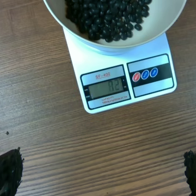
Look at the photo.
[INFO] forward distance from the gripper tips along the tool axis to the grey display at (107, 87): 179 millimeters.
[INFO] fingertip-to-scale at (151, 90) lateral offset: Right 69 millimeters.
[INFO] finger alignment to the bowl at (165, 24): Right 66 millimeters / up 59 millimeters.
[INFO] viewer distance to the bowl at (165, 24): 204 millimeters.
